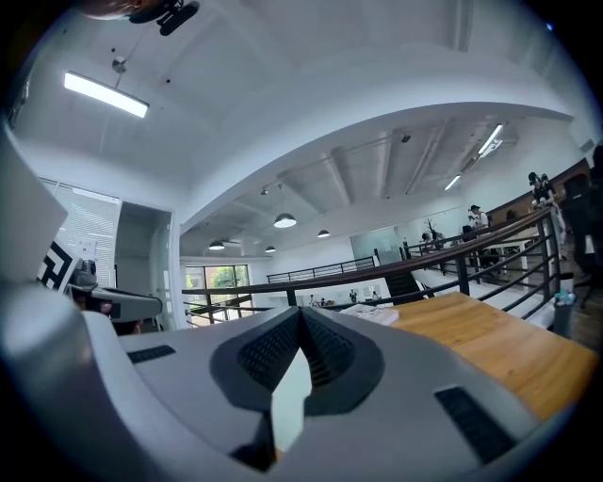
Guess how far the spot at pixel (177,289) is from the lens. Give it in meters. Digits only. 1.75
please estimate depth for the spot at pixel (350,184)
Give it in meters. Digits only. 4.95
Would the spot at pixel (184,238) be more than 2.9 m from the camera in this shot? Yes.
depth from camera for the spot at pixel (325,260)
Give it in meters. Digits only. 7.01
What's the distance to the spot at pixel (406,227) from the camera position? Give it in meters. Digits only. 6.04
